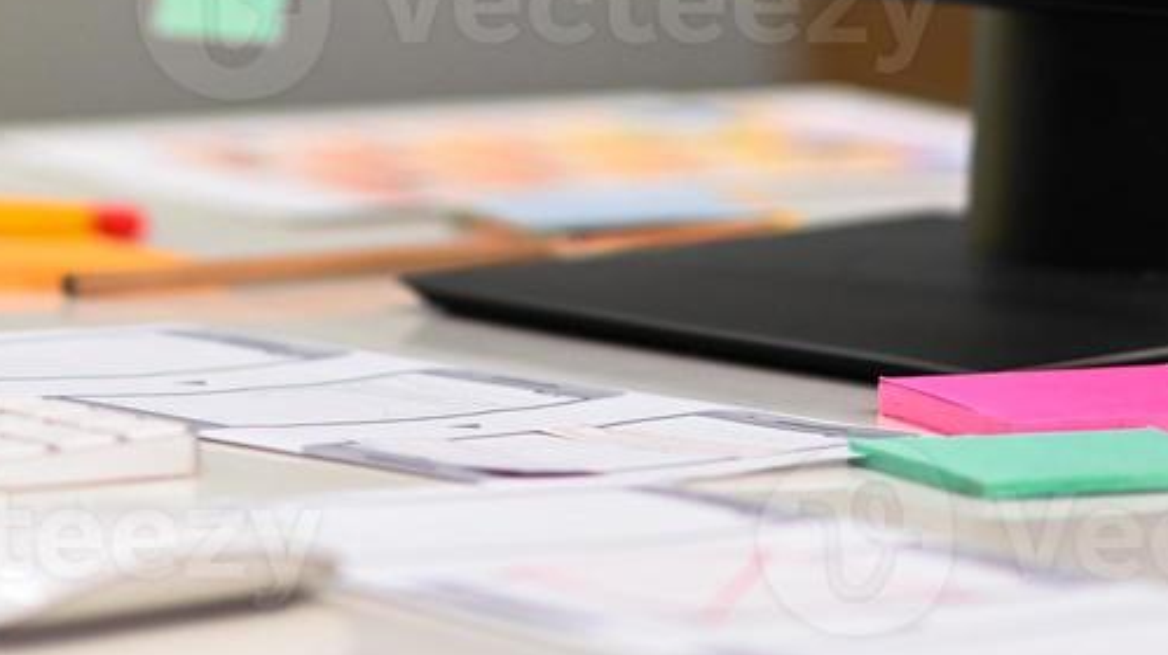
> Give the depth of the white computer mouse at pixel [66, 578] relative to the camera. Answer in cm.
Estimated at 110 centimeters.
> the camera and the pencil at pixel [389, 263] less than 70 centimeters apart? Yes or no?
no
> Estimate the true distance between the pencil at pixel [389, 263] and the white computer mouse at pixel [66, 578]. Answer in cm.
Estimated: 48 centimeters.
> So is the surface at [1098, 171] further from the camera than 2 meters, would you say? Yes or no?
no
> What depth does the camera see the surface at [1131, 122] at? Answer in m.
Depth: 1.49 meters.
